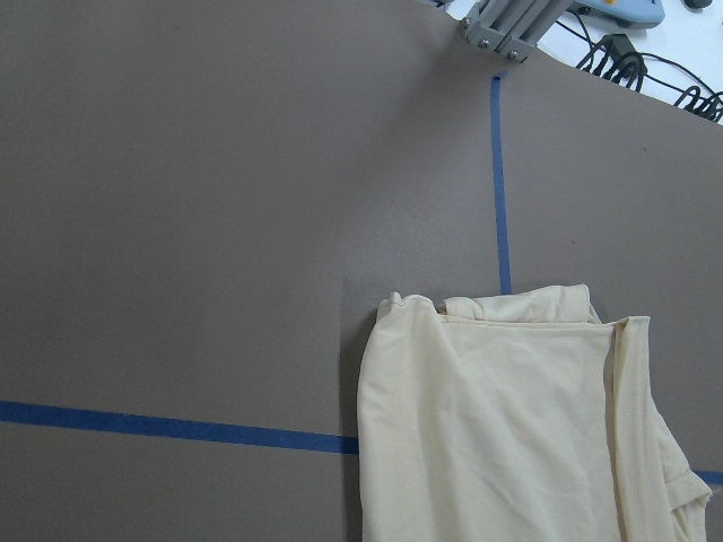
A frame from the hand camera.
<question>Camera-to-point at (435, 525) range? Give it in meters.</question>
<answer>0.322 m.</answer>
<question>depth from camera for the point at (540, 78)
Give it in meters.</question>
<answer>0.525 m.</answer>
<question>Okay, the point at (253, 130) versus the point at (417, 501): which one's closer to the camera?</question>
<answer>The point at (417, 501).</answer>
